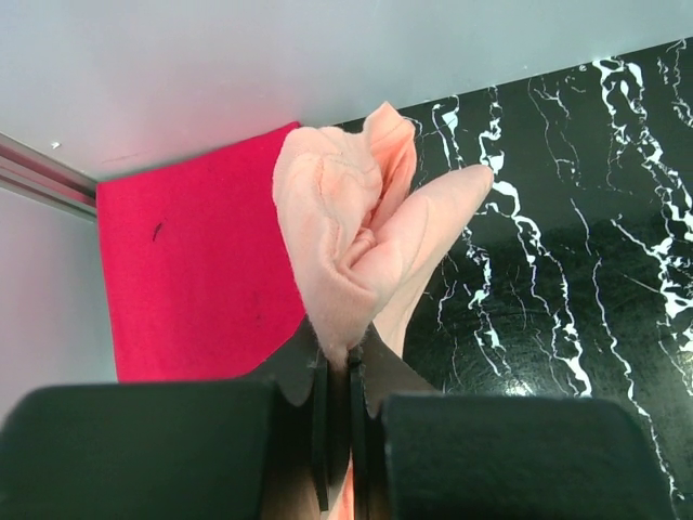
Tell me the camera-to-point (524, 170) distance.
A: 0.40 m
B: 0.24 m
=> A: 0.40 m
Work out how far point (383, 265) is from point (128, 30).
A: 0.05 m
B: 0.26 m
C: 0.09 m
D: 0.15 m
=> B: 0.26 m
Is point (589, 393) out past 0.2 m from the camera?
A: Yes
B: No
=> A: Yes
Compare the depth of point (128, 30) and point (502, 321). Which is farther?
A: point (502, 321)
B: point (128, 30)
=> A: point (502, 321)
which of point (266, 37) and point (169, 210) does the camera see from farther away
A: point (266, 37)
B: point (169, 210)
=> B: point (169, 210)
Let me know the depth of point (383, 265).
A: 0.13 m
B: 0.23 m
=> A: 0.13 m
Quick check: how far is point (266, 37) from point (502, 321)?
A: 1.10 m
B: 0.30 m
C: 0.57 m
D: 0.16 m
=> B: 0.30 m
